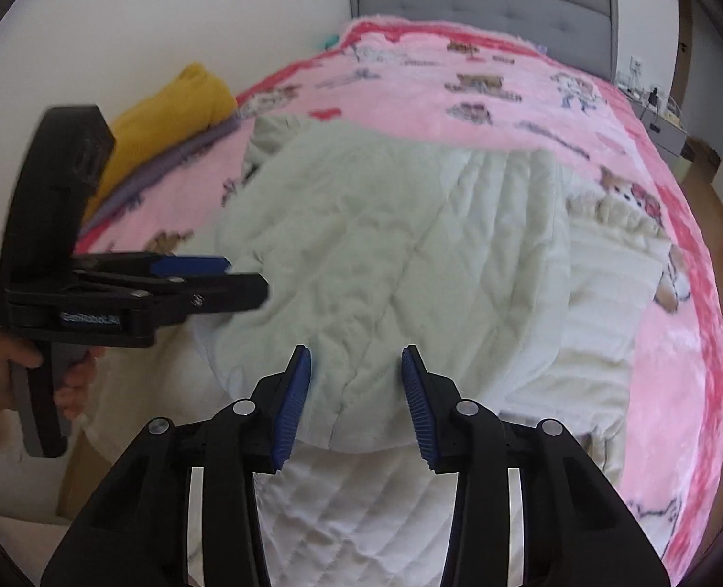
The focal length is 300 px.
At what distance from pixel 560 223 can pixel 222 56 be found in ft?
3.907

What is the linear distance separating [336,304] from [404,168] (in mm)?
122

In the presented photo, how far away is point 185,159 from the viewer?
52.5cm

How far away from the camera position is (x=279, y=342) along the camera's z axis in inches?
5.65

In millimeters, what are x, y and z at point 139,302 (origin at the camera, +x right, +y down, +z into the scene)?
(-82, 4, 86)

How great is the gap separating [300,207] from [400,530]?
0.230m

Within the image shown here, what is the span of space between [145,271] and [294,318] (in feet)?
0.372

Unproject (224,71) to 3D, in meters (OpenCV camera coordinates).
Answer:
(-0.505, -0.821, 0.778)

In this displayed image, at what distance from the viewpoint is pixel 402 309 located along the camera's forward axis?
0.457 ft

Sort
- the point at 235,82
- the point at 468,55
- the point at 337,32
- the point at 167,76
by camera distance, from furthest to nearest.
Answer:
the point at 337,32 > the point at 235,82 > the point at 468,55 > the point at 167,76

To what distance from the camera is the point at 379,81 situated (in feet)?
2.015

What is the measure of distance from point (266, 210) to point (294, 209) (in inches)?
1.07

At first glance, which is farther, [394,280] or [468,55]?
[468,55]

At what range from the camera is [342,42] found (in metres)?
0.999

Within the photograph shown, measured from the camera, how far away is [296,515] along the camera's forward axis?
0.152 m

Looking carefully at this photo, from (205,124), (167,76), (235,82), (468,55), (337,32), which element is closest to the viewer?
(205,124)

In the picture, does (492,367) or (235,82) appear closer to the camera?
(492,367)

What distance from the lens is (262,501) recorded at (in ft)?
0.525

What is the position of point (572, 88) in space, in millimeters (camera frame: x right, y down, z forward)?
(660, -622, 561)

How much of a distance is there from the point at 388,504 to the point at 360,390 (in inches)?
3.92

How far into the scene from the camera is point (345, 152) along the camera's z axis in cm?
24.3

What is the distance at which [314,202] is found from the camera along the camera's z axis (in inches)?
7.89

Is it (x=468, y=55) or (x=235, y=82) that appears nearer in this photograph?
(x=468, y=55)
